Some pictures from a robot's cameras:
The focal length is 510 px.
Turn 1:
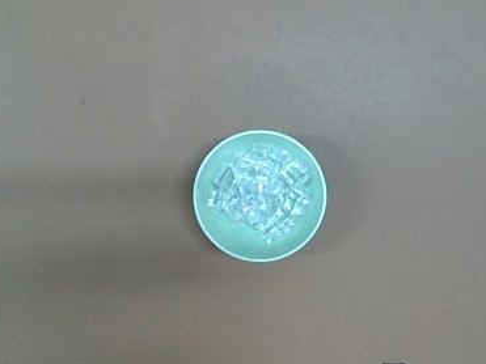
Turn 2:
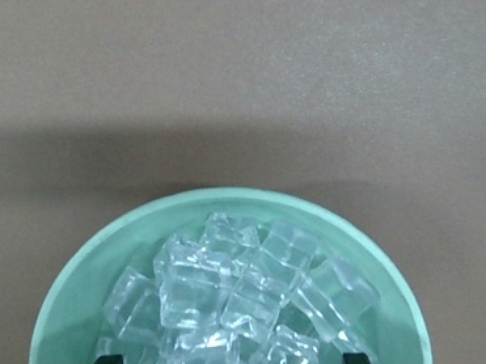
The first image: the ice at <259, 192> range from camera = 53.9 centimetres
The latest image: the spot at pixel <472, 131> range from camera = 20.6 centimetres
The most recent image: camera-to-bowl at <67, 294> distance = 17.1 centimetres
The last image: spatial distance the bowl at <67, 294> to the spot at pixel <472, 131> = 16.8 centimetres
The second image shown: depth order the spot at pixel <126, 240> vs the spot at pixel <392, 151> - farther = the spot at pixel <392, 151>
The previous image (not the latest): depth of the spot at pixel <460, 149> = 54.8 centimetres
